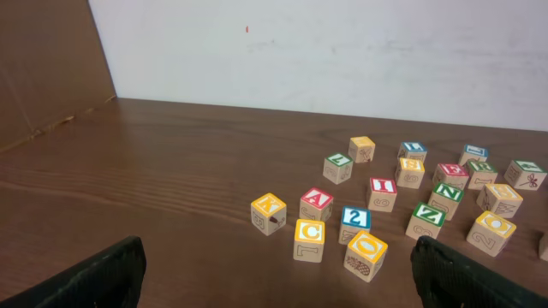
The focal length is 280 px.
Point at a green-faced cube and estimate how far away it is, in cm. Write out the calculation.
Pixel: (526, 174)
Endpoints: (519, 188), (532, 162)
Apparent size = sqrt((532 - 519)^2 + (188 - 162)^2) = 29 px
Physical size: about 4.1 cm
Distance from the camera = focal length * physical size / apparent size = 280 * 4.1 / 29 = 39.6 cm
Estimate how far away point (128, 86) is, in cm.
68.7
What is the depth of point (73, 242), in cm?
30.6
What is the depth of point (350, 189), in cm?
38.7
